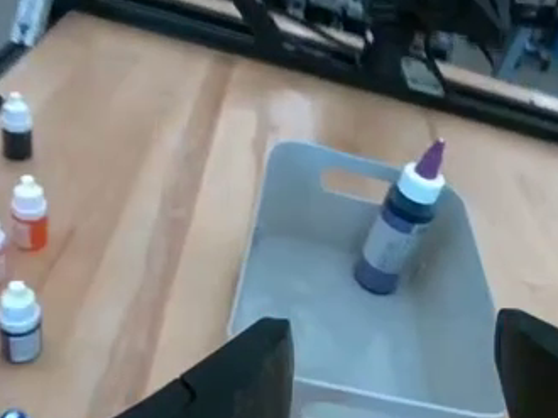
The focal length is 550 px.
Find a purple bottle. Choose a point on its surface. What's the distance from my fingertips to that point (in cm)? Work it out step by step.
Where the fingertips would meet: pixel (397, 329), depth ≈ 10.9 cm
Purple bottle: pixel (406, 214), depth ≈ 35.4 cm
Forward = object depth - fingertip depth = 35.4 - 10.9 = 24.5 cm
Right of the fingertips ≈ 3.0 cm
Down from the fingertips ≈ -3.3 cm
Distance = sqrt(forward^2 + right^2 + down^2) = sqrt(24.5^2 + 3.0^2 + (-3.3)^2) = 24.9 cm
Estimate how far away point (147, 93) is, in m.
0.516
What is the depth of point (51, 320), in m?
0.302
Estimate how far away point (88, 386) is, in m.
0.280
